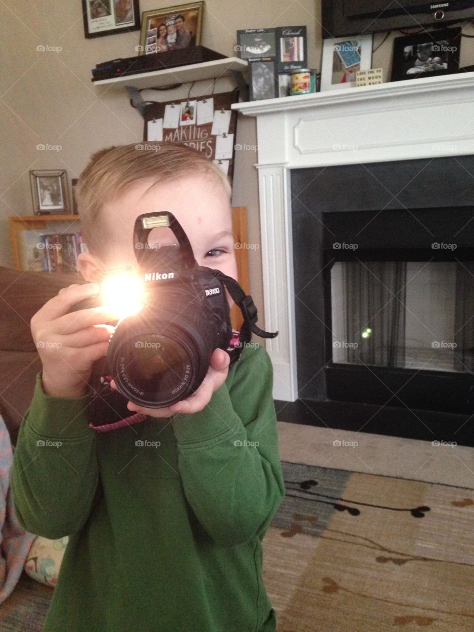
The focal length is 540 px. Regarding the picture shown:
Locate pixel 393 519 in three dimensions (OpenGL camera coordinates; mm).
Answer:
(419, -545, -1448)

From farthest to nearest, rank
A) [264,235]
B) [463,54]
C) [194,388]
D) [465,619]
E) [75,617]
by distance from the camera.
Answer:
1. [264,235]
2. [463,54]
3. [465,619]
4. [75,617]
5. [194,388]

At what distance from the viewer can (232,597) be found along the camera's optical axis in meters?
0.60

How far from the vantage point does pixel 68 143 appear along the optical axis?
2639 millimetres

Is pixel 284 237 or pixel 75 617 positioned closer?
pixel 75 617

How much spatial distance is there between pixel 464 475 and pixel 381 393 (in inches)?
21.8

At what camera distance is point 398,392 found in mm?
2133

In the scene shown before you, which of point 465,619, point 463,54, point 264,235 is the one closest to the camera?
point 465,619

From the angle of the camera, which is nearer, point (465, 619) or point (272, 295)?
point (465, 619)

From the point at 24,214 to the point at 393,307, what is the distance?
1.89 meters

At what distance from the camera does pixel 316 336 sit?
2227mm

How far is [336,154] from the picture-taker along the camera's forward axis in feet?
6.64

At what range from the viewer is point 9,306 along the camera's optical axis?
1.24 m

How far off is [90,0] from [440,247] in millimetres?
1914

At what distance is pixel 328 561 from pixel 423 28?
5.73 feet

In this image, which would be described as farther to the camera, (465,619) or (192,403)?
(465,619)

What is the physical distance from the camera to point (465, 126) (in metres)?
1.82

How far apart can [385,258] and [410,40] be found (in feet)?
2.56

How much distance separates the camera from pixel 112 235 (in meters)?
0.59

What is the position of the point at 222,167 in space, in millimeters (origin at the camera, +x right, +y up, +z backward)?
(-60, 615, -2232)

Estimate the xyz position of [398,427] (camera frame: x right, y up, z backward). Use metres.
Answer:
(0.60, -0.42, -2.01)

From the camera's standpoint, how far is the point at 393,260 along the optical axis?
2154 millimetres

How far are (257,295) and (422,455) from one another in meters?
0.94
